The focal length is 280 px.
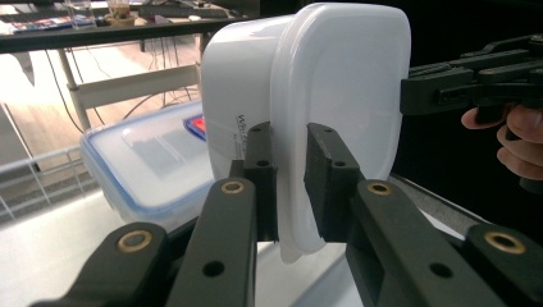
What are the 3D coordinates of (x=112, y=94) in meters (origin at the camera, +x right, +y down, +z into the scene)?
(-0.867, -0.324, 1.512)

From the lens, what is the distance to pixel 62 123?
1.78 meters

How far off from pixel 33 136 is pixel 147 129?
192.1 centimetres

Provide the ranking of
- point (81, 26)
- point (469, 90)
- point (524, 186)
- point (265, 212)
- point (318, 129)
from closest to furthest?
point (265, 212)
point (318, 129)
point (469, 90)
point (524, 186)
point (81, 26)

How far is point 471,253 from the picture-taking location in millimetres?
61

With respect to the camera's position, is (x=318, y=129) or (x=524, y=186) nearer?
(x=318, y=129)

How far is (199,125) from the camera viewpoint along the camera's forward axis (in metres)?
0.25

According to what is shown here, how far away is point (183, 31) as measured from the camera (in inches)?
41.52

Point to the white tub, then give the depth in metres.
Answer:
(307, 96), 0.127 metres

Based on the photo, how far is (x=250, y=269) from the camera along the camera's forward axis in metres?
0.05

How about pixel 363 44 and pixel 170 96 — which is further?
pixel 170 96

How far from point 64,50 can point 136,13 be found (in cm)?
40.0

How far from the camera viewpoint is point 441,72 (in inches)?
7.41

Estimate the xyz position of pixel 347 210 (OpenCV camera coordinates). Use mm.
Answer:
(24, 18, 86)

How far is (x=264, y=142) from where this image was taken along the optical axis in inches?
3.93

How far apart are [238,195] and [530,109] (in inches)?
7.99

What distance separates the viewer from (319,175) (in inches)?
3.63

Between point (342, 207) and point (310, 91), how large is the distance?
2.60 inches
